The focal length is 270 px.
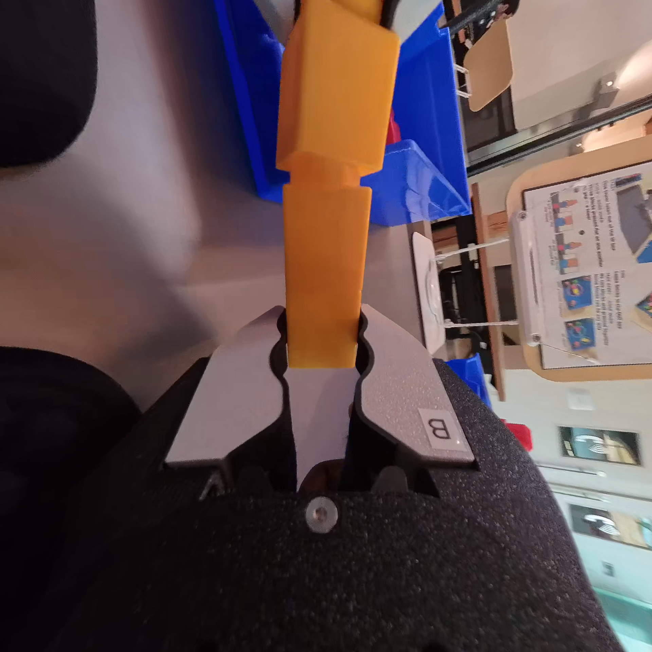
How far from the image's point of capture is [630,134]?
481.0 centimetres

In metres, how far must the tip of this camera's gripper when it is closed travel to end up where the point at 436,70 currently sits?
0.382

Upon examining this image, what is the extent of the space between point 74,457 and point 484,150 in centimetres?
458.4

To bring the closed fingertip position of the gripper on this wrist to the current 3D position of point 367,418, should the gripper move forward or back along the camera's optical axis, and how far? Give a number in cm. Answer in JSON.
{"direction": "back", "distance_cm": 7.2}

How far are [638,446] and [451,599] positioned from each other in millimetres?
5330

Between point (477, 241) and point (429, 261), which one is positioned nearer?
point (429, 261)

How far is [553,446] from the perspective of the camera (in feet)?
12.697

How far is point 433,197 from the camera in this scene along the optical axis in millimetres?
241

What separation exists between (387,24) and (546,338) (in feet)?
1.613

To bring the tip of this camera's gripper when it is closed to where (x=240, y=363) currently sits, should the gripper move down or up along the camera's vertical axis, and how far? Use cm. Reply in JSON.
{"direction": "down", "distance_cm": 2.1}

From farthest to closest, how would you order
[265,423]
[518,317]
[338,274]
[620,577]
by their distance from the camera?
[620,577], [518,317], [338,274], [265,423]

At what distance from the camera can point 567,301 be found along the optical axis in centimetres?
41.9

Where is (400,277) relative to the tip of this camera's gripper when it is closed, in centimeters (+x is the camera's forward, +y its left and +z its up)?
(27.1, -11.5, 6.5)

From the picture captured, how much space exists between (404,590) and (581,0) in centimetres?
583.3

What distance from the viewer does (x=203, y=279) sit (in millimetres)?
145

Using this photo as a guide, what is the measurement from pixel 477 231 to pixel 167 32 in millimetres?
1703

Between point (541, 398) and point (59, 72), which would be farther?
point (541, 398)

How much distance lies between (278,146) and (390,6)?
0.049 meters

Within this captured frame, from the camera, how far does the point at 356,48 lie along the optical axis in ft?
0.261

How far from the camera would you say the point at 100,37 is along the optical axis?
115 mm

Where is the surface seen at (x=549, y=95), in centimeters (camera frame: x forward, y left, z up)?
(360.3, -295.0, 303.9)

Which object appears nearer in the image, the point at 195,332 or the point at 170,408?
the point at 170,408

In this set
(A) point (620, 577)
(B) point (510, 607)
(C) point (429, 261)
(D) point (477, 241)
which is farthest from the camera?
(A) point (620, 577)

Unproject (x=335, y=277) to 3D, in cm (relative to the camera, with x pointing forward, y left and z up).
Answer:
(10.7, -0.4, 1.9)

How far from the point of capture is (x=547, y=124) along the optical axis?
4163mm

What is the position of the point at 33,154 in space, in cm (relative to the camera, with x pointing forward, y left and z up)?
(9.1, 9.7, 5.7)

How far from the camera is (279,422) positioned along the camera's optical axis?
0.235ft
